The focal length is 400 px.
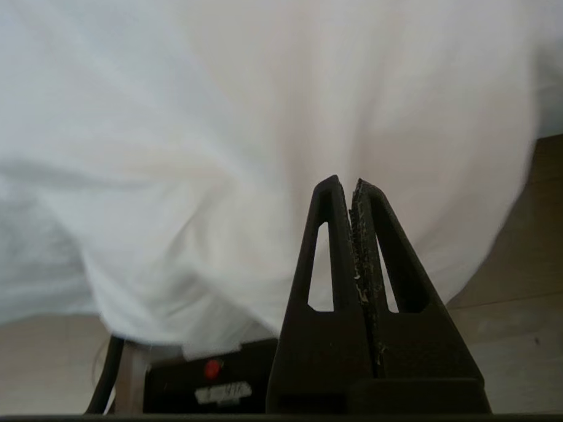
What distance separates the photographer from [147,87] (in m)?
0.22

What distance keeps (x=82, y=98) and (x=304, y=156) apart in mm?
127

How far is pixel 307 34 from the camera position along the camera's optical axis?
20.2 centimetres

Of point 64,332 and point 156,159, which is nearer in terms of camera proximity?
point 156,159

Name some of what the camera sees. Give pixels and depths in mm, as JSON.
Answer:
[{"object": "duvet", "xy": [295, 140], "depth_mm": 207}, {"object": "red button", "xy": [210, 368], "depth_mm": 697}]

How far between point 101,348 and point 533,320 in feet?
3.29

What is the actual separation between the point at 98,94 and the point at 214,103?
6.7 cm

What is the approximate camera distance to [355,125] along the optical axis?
0.20m

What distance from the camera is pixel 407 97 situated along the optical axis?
19.6cm

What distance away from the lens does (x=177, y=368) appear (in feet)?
2.35

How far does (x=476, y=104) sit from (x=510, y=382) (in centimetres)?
82.9

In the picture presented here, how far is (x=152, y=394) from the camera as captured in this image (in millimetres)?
709

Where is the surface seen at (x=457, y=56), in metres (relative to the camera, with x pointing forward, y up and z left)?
(0.193, 0.079, -0.089)

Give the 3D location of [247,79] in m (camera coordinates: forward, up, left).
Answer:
(0.206, 0.068, 0.017)

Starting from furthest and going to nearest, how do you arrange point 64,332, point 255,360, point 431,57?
point 64,332 > point 255,360 > point 431,57

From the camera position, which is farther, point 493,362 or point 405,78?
point 493,362

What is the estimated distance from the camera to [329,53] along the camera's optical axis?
0.20m

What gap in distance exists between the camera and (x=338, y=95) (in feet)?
0.66
